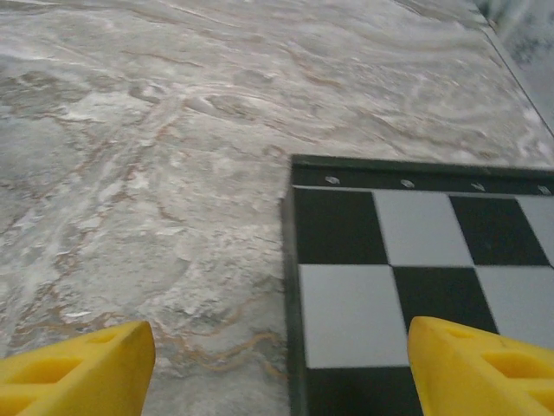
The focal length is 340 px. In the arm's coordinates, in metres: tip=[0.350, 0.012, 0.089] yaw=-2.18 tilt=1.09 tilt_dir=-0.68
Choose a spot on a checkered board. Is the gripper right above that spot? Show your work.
Checkered board: at (415, 277)
Where the gripper would land: (261, 380)
Offset right in the image ≈ 0.062 m
Offset up in the image ≈ 0.035 m
Image right, in the arm's axes = (cos(yaw), sin(yaw)) = (cos(-2.18), sin(-2.18)) = (-0.572, -0.820)
Image up, in the arm's axes = (-sin(yaw), cos(yaw)) = (0.820, -0.572)
Move = offset right × image right + offset up × image up = 0.062 × (-0.572, -0.820) + 0.035 × (0.820, -0.572) = (-0.007, -0.071) m
Goal = tip + move = (0.350, 0.012) + (-0.007, -0.071) = (0.343, -0.059) m
Length of the move = √((-0.007)² + (-0.071)²) = 0.071 m
Lined up (within 0.02 m)? 0.071 ≥ 0.02, so no
